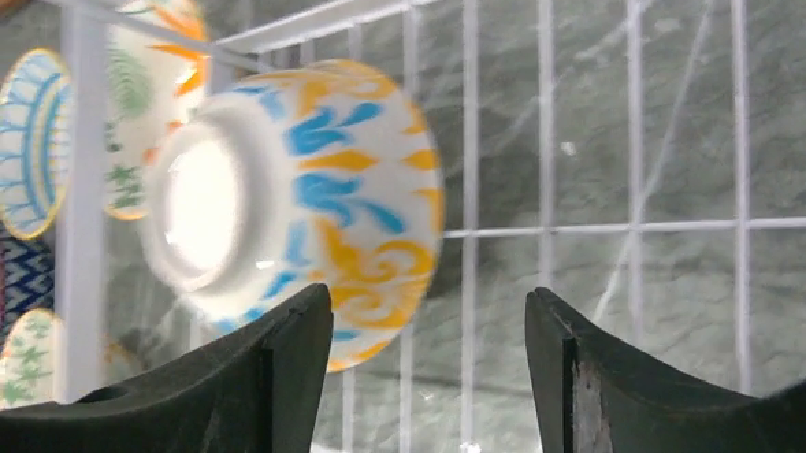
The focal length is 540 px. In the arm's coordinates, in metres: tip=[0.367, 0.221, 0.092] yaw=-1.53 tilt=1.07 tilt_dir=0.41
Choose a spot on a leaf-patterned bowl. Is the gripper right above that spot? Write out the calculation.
Leaf-patterned bowl: pixel (299, 181)
Going straight down, the gripper lands at: (544, 288)
Gap right in the image ≈ -0.039 m
Gap up in the image ≈ 0.034 m
Image right, in the arm's axes = (cos(yaw), sin(yaw)) = (cos(-1.53), sin(-1.53)) = (0.041, -0.999)
Image up, in the arm's axes = (-sin(yaw), cos(yaw)) = (0.999, 0.041)
Move = gap right × image right + gap up × image up = -0.039 × (0.041, -0.999) + 0.034 × (0.999, 0.041) = (0.032, 0.040) m
New position = tip + move = (0.367, 0.221) + (0.032, 0.040) = (0.399, 0.261) m
Distance to move = √(0.032² + 0.040²) = 0.051 m
Lined up (within 0.02 m)? 0.051 ≥ 0.02, so no
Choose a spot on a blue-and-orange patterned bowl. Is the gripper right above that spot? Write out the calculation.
Blue-and-orange patterned bowl: pixel (34, 93)
Going straight down, the gripper lands at: (544, 288)
Gap right in the image ≈ -0.356 m
Gap up in the image ≈ 0.130 m
Image right, in the arm's axes = (cos(yaw), sin(yaw)) = (cos(-1.53), sin(-1.53)) = (0.041, -0.999)
Image up, in the arm's axes = (-sin(yaw), cos(yaw)) = (0.999, 0.041)
Move = gap right × image right + gap up × image up = -0.356 × (0.041, -0.999) + 0.130 × (0.999, 0.041) = (0.115, 0.361) m
New position = tip + move = (0.367, 0.221) + (0.115, 0.361) = (0.482, 0.582) m
Distance to move = √(0.115² + 0.361²) = 0.379 m
Lined up (within 0.02 m)? 0.379 ≥ 0.02, so no
